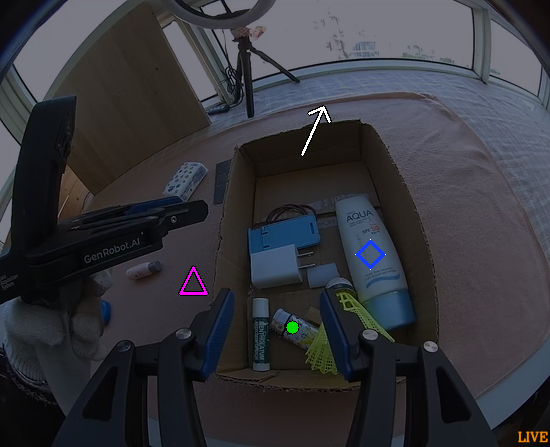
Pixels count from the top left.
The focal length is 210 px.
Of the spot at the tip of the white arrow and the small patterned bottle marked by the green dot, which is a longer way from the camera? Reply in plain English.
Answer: The spot at the tip of the white arrow sits farther back.
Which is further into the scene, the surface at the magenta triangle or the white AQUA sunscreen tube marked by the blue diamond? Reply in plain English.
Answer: That would be the surface at the magenta triangle.
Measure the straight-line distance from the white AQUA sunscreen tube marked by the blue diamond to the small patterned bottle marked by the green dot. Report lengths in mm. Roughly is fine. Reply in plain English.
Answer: Around 94mm.
